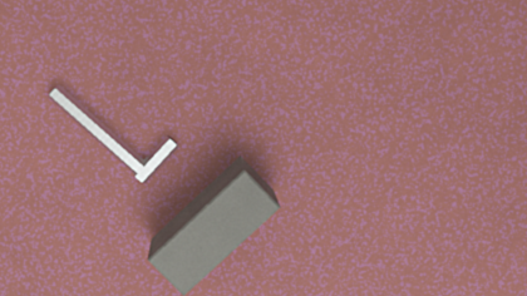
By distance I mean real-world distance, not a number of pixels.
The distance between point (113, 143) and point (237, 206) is 7 cm.
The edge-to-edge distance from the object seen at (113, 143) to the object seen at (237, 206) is 2 cm.
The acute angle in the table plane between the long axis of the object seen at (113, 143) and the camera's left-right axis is 43 degrees.
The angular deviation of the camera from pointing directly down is 11 degrees.
